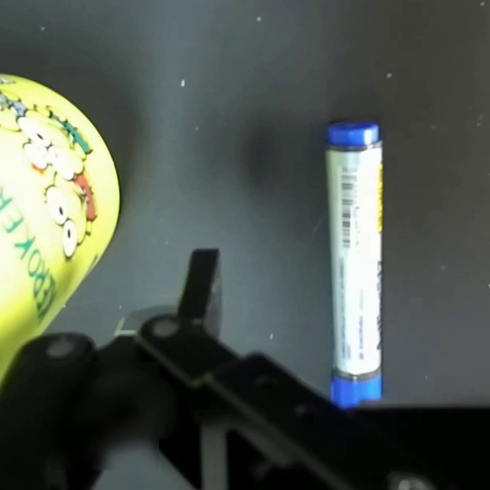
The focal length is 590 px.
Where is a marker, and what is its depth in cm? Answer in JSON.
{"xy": [356, 258], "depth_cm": 20.1}
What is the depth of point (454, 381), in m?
0.233
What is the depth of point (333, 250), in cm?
20.5
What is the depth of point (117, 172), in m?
0.212
